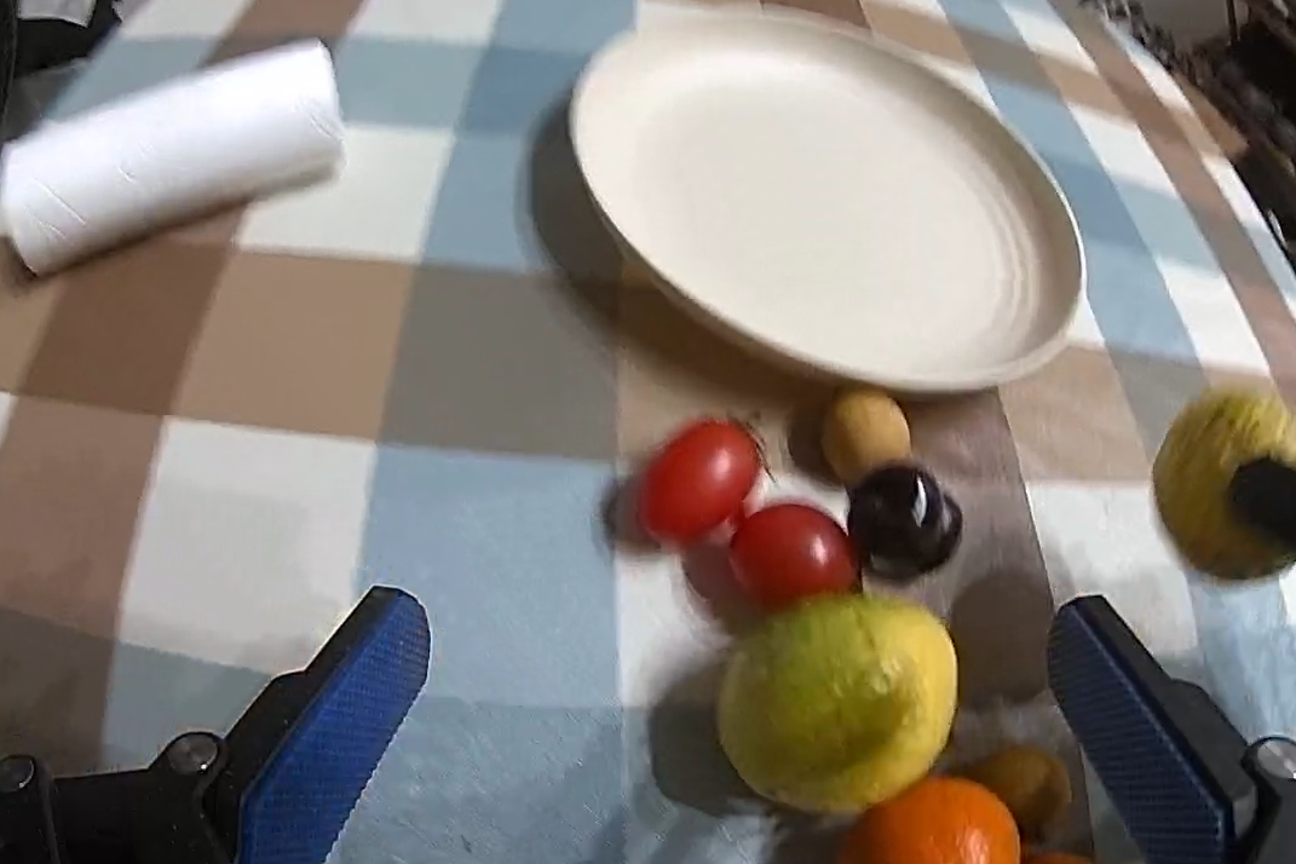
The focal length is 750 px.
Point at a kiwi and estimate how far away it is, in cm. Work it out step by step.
Location: (863, 430)
Endpoints: (820, 447), (904, 412)
Size in pixels = sqrt((904 - 820)**2 + (447 - 412)**2) = 91 px
True size ~ 2.5 cm
Depth = focal length * true size / size in pixels = 750 * 2.5 / 91 = 20.6 cm
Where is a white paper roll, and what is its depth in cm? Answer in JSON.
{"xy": [171, 155], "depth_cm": 17.5}
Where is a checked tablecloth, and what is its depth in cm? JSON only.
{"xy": [298, 494], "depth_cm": 16.8}
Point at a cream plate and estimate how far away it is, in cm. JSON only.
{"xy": [818, 191], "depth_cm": 27.9}
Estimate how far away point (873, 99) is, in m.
0.320
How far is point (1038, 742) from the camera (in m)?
0.183
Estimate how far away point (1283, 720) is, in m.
0.205
